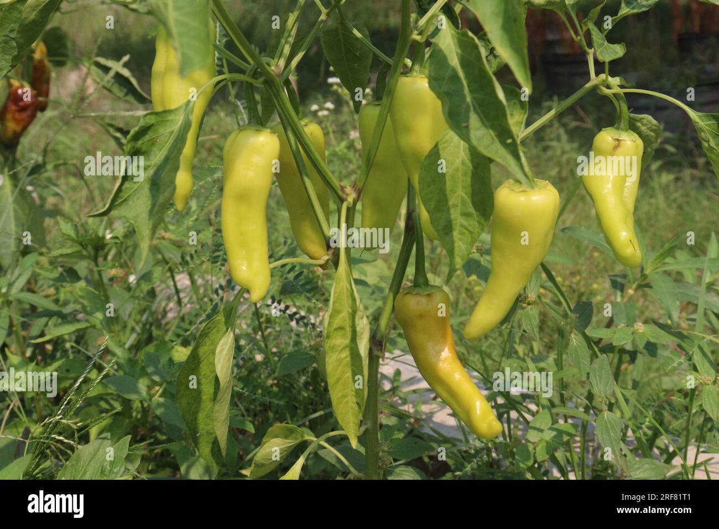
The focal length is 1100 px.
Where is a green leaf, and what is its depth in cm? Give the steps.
Pixel: (347, 349)
Opposite edges: (342, 249), (352, 446)
Size in pixels = √((352 - 342)² + (446 - 249)²) = 197 px
Real size ≈ 12.9 cm
Distance from the camera = focal length × real size / size in pixels = 1100 × 12.9 / 197 = 72.0 cm
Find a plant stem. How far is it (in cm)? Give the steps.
Pixel: (379, 349)
Opposite edges: (364, 475), (404, 0)
Size in pixels = √((404 - 364)² + (475 - 0)²) = 477 px
Real size ≈ 35.3 cm
Distance from the camera = focal length × real size / size in pixels = 1100 × 35.3 / 477 = 81.4 cm
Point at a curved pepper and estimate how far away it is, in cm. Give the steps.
Pixel: (177, 96)
Opposite edges: (160, 25), (183, 208)
Size in pixels = √((183 - 160)² + (208 - 25)²) = 184 px
Real size ≈ 12.0 cm
Distance from the camera = focal length × real size / size in pixels = 1100 × 12.0 / 184 = 71.7 cm
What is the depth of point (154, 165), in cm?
67.9
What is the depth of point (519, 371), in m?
0.933
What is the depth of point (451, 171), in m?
0.685
